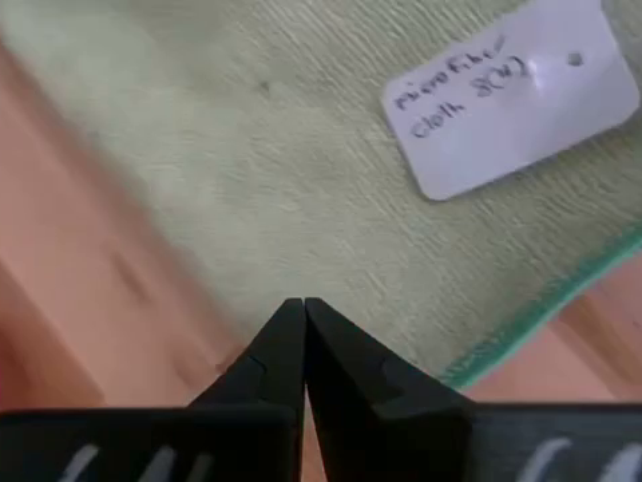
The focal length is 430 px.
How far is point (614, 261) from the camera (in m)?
0.116
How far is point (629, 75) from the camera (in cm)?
11.2
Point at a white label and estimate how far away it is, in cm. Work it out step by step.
Position in the image: (527, 89)
Edge pixels: (481, 33), (539, 159)
Apparent span = √((539 - 481)² + (159 - 33)²) = 139 px
Real span ≈ 3.9 cm
Depth = focal length · real span / apparent span = 430 · 3.9 / 139 = 12.1 cm
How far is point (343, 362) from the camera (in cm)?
7.1
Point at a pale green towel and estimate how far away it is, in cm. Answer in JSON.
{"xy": [218, 89], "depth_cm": 14.3}
